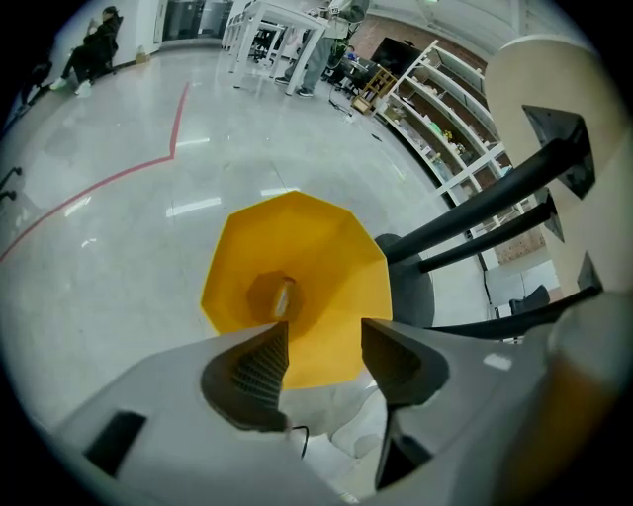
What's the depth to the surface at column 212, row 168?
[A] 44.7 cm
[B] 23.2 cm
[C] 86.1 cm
A

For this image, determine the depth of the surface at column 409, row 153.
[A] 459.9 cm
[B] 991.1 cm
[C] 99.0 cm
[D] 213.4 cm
D

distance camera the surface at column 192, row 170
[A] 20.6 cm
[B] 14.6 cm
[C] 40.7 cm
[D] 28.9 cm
C

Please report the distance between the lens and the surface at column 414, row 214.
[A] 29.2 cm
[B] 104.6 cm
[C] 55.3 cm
B

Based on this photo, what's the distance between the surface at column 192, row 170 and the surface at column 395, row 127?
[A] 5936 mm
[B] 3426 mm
B

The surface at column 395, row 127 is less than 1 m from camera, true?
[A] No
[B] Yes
A

